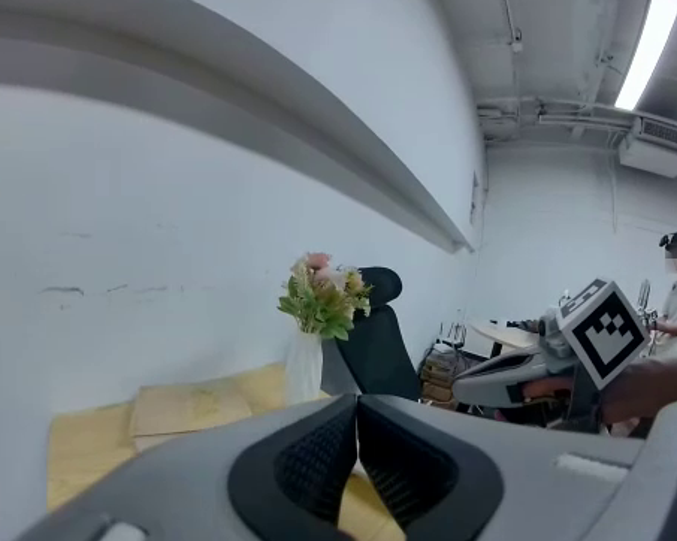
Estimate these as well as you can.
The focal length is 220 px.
With point x=235, y=215 set to zero depth, point x=498, y=266 sits at 211.9 centimeters.
From the camera's viewpoint, the closer of point x=535, y=272 and point x=151, y=345 is point x=151, y=345.
Point x=198, y=404 appears at a camera distance of 36.9 centimeters.
